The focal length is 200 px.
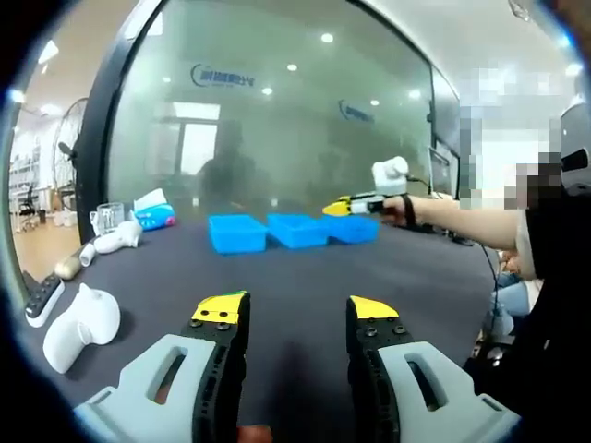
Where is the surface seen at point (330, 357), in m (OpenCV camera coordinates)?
(0.028, 0.137, 0.152)

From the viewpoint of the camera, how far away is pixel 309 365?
142 millimetres

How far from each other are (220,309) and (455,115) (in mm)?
1253

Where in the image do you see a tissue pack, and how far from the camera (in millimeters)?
(155, 214), 445 millimeters

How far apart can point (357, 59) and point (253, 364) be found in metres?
1.216

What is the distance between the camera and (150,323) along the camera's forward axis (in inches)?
5.73

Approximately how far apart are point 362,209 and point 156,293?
15.50 inches

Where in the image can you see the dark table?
(305, 272)

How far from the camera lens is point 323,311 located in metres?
0.231

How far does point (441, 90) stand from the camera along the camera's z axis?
2.017 ft

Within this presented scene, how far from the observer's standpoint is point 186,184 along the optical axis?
0.568m

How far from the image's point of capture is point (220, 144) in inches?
23.43

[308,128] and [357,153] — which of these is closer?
[308,128]

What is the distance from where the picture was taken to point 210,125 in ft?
1.844

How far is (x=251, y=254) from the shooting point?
40.4 cm

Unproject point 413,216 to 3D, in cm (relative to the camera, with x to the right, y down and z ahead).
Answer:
(22.9, 0.1, 35.6)

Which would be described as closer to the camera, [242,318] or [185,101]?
[242,318]

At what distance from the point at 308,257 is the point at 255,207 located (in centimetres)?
36.0

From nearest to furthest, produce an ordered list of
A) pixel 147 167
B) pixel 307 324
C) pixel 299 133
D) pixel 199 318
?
pixel 199 318 → pixel 307 324 → pixel 147 167 → pixel 299 133
